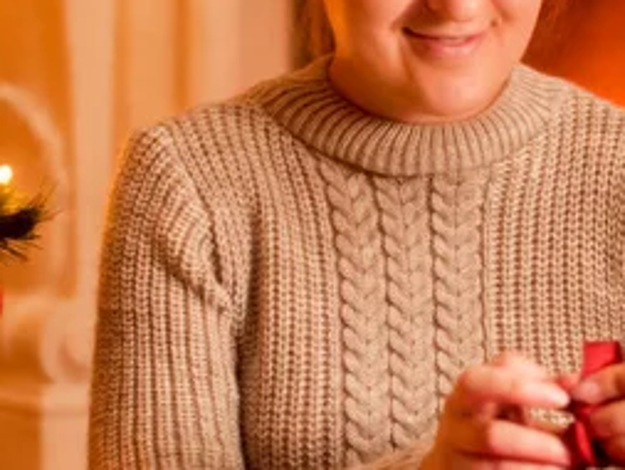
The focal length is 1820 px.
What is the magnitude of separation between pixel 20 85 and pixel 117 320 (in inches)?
44.4

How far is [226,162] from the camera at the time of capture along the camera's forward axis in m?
1.23

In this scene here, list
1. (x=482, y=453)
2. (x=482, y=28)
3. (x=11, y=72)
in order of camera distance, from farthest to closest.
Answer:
(x=11, y=72)
(x=482, y=28)
(x=482, y=453)

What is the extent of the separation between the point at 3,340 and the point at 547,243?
1.22 meters

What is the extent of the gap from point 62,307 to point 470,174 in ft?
3.75

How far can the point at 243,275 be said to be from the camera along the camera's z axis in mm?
1209

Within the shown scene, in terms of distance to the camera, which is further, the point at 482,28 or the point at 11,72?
the point at 11,72

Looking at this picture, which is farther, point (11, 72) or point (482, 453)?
point (11, 72)

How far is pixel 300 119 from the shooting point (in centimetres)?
124

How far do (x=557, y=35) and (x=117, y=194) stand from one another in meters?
1.18

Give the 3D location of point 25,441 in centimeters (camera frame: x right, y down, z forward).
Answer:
(-36, 26, 228)

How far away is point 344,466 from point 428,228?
0.17 metres

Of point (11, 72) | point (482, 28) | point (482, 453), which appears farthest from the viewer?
point (11, 72)

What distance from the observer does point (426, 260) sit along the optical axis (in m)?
1.21

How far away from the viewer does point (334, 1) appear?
45.3 inches

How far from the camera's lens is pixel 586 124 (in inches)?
48.5

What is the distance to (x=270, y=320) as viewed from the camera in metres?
1.19

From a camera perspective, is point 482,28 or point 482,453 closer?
point 482,453

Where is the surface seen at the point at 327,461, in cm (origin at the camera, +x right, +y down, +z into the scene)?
(1, 15, 118)

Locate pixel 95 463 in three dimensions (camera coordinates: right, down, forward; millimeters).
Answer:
(-139, 146, 1170)

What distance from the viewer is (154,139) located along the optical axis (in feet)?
4.05

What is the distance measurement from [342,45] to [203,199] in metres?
0.14

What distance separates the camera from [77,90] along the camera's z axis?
2.25m
